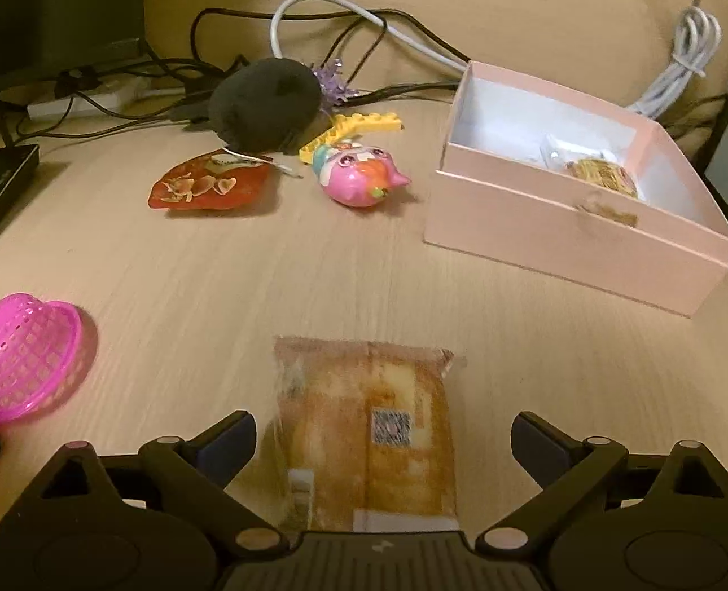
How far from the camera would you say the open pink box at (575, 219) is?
Approximately 8 inches.
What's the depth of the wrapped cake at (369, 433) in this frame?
4 inches, roughly.
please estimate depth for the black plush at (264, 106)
Roughly 11 inches from the viewpoint.
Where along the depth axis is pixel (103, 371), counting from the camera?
Depth: 7 inches.
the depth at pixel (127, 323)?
The depth is 8 inches.
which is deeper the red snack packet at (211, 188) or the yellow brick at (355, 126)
The yellow brick sits farther back.
